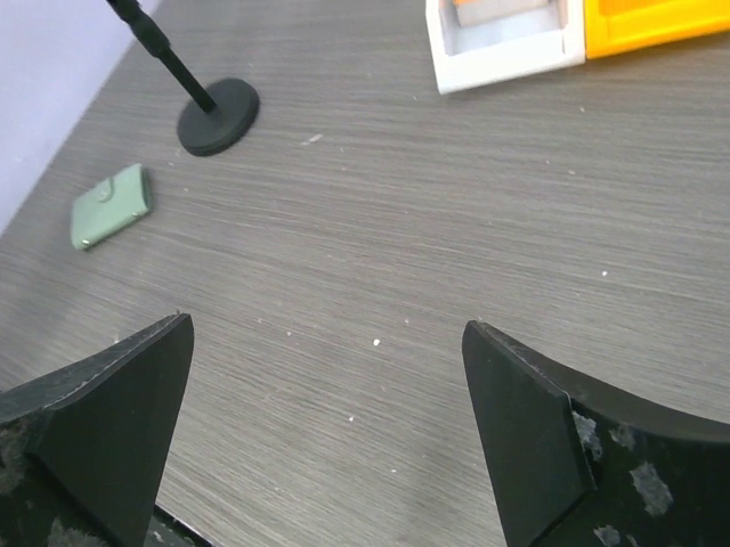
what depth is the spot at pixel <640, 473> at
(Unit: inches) Close to 2.6 inches.
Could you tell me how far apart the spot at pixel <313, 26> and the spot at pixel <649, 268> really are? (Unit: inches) About 18.5 inches apart.
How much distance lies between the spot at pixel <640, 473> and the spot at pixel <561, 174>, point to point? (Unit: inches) That's roughly 14.7 inches.
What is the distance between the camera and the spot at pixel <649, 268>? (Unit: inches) Somewhere near 13.8 inches.
